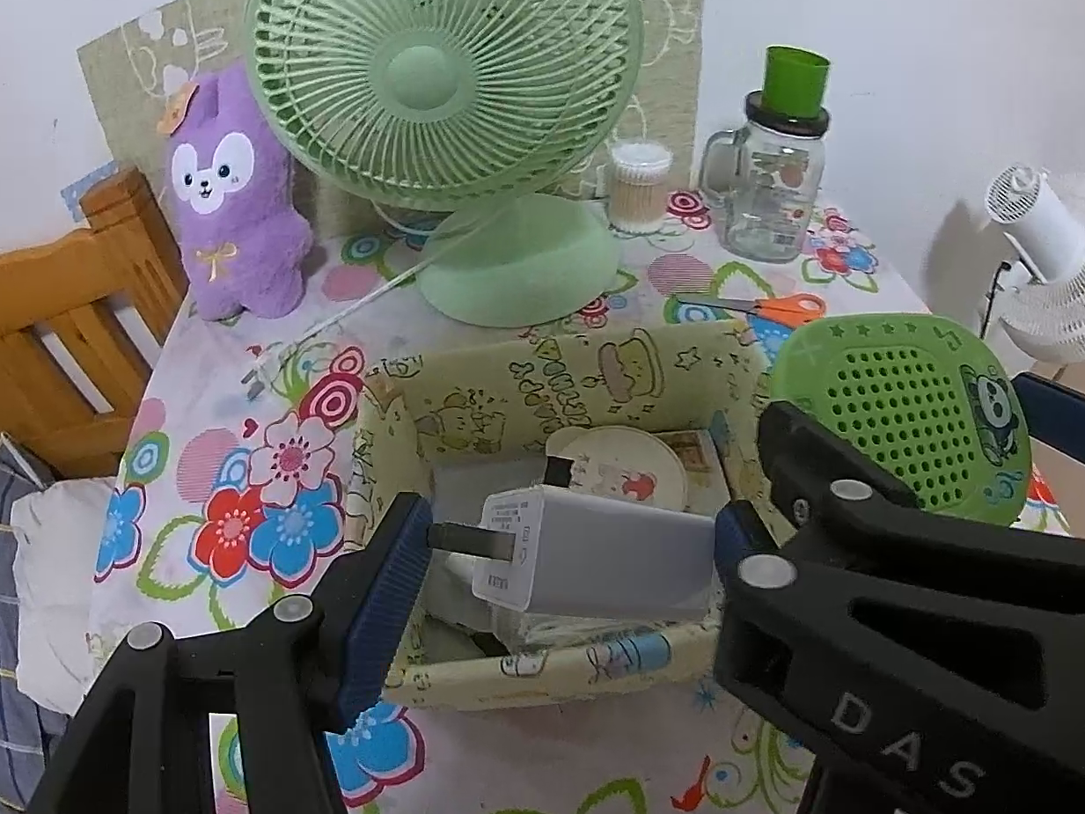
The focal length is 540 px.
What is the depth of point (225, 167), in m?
0.355
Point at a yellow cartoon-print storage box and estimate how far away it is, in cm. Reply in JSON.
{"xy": [563, 363], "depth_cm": 27.0}
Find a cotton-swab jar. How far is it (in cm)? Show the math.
Position in the image: (639, 182)
Endpoints: (605, 187), (672, 187)
Apparent size = 672 - 605 = 67 px
Real size: about 6.1 cm
Distance = focal length * real size / apparent size = 540 * 6.1 / 67 = 49.2 cm
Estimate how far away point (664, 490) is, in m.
0.269
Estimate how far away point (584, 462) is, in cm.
28.2
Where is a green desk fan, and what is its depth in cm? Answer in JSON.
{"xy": [449, 99], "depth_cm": 24.0}
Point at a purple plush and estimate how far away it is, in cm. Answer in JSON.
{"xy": [229, 196], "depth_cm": 36.3}
